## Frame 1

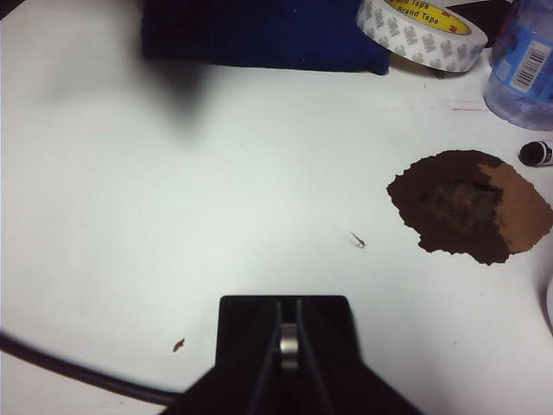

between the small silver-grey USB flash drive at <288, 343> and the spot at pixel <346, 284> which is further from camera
spot at pixel <346, 284>

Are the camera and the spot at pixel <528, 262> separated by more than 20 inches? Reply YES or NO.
NO

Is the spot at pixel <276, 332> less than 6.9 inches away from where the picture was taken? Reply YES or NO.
YES

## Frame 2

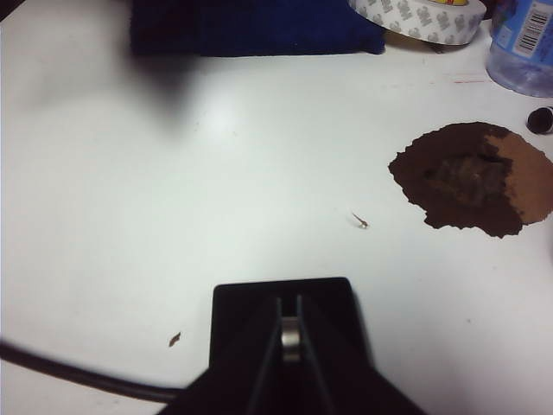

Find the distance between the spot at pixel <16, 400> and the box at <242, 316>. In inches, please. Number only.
2.8

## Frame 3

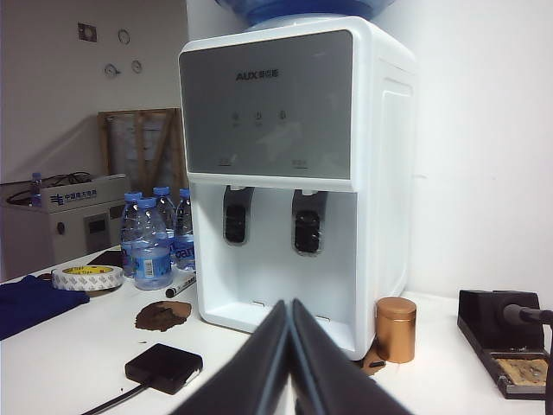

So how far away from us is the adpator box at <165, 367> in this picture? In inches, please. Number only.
17.0

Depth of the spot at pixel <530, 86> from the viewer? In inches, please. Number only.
21.2

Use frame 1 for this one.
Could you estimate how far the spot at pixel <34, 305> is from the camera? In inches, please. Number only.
6.2

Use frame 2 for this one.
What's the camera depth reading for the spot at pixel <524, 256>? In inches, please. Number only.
6.2

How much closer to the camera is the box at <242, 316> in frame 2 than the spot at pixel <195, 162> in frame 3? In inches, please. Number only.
14.6

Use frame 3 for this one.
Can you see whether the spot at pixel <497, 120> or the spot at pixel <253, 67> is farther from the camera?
spot at pixel <497, 120>

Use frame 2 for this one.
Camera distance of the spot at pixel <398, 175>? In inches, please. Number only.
7.4

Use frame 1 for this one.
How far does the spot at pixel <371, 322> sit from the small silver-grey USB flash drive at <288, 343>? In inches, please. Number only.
3.5

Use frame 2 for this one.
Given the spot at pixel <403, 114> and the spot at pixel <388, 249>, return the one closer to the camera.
spot at pixel <388, 249>

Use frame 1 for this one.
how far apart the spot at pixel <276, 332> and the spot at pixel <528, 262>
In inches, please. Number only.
6.9

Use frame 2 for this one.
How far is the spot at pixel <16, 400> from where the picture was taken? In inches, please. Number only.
4.7

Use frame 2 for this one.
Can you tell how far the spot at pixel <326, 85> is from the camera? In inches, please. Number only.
9.1

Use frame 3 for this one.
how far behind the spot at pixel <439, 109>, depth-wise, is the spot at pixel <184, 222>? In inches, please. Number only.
8.0

